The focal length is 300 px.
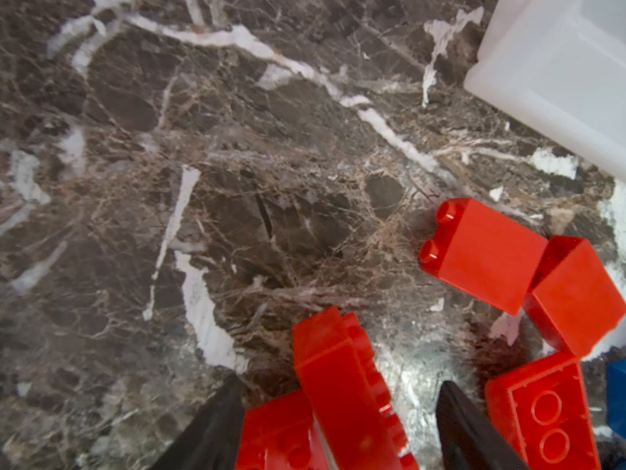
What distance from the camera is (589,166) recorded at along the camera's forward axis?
0.13 metres

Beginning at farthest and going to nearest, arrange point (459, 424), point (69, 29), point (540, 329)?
point (540, 329)
point (69, 29)
point (459, 424)

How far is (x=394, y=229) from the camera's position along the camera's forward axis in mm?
124

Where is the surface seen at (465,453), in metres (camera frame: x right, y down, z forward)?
(0.038, 0.050, 0.074)

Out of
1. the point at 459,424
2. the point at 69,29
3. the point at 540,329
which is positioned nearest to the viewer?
the point at 459,424

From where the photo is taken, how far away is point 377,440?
99 millimetres

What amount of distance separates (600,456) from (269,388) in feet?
0.56

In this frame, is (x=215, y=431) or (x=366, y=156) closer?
(x=215, y=431)

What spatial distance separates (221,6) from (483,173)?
0.395 ft

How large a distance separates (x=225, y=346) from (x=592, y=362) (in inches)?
6.81

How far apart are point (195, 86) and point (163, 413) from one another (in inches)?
4.59

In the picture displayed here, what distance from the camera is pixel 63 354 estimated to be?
0.12 meters

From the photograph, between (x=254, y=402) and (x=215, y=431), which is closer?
(x=215, y=431)

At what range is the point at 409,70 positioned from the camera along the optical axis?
119 mm

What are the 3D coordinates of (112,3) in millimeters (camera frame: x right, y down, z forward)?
(-69, -75, 109)

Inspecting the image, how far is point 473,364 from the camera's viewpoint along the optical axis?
133mm

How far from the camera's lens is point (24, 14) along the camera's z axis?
0.11m

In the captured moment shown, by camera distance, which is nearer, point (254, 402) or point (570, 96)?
point (570, 96)

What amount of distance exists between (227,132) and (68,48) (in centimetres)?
5.7

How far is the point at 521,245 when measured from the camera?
11.3 cm

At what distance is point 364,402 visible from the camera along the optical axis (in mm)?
97

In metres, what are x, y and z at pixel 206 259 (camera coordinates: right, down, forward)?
(-0.040, 0.009, 0.120)

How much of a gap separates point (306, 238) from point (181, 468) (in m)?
0.07
